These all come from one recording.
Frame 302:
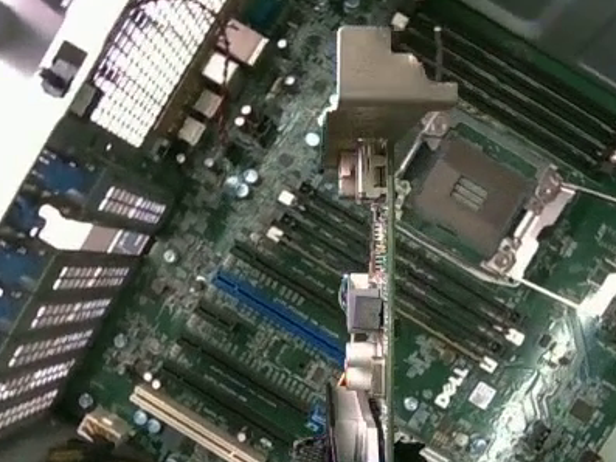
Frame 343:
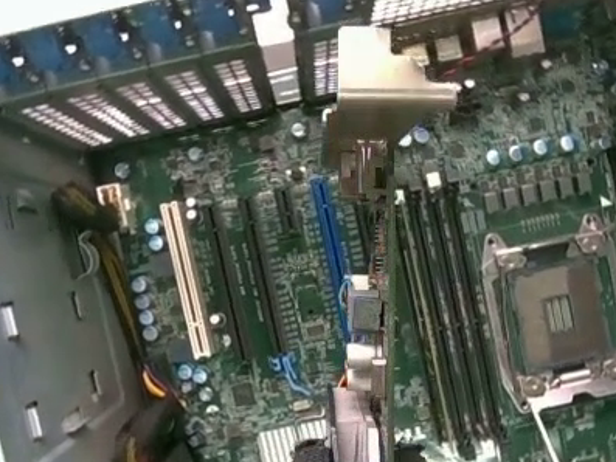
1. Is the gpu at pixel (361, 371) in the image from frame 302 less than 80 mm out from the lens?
No.
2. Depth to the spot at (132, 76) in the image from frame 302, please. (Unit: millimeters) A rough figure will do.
279 mm.
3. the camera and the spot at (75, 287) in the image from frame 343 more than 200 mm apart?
Yes.
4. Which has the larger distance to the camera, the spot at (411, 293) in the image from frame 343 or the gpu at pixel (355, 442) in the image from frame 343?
The spot at (411, 293) in the image from frame 343.
